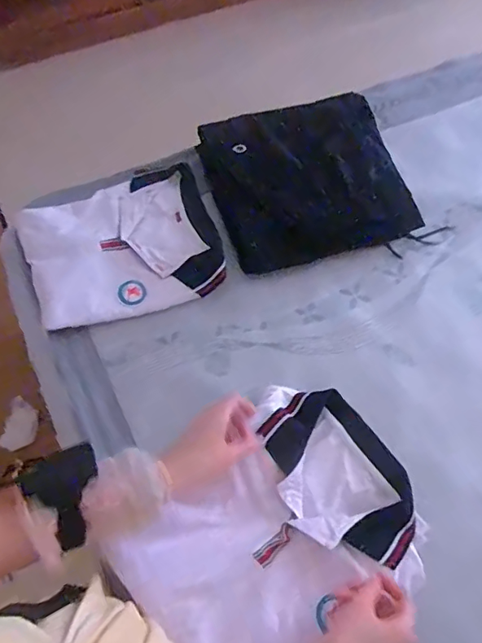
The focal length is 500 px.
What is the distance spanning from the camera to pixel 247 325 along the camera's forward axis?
2.479 ft

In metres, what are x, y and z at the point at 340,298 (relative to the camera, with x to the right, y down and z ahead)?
(0.159, -0.037, 0.792)

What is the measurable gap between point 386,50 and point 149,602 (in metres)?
2.18

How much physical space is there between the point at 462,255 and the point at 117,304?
568 millimetres

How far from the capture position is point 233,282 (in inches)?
30.44

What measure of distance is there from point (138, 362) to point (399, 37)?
1.94 metres

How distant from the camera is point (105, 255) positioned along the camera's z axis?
772mm

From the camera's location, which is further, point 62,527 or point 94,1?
point 94,1

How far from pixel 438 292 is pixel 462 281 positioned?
0.05 meters

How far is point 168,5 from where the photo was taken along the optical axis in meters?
1.73

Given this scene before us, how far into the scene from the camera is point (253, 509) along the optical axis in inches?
23.96

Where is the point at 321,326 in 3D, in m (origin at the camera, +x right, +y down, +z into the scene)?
(0.123, 0.008, 0.767)

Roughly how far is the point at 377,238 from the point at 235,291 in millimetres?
262

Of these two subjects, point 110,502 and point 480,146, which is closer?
point 110,502

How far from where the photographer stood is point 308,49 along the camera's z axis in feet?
6.74

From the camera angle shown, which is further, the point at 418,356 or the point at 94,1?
the point at 94,1

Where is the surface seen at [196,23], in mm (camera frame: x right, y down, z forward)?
(-164, -1104, 1844)

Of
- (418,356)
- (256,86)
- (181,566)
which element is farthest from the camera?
(256,86)

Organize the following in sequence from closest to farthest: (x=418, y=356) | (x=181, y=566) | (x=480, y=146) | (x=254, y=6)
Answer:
(x=181, y=566), (x=418, y=356), (x=480, y=146), (x=254, y=6)

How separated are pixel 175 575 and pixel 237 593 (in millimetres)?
74

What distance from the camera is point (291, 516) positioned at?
607mm

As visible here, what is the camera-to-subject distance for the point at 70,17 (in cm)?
160.0

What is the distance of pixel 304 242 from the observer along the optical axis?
32.10 inches
